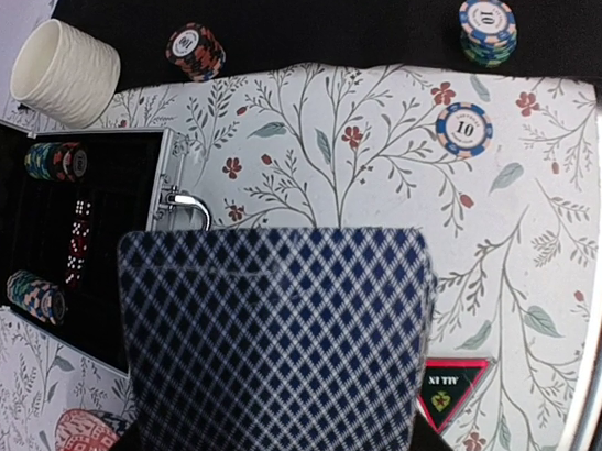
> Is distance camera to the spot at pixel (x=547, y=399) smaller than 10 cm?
No.
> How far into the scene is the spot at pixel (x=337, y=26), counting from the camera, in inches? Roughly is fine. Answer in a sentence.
The spot at pixel (x=337, y=26) is at a depth of 11 in.
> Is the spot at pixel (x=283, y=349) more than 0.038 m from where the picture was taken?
Yes.
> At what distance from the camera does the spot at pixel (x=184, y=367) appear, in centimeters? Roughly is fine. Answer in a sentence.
The spot at pixel (x=184, y=367) lies at roughly 6 cm from the camera.
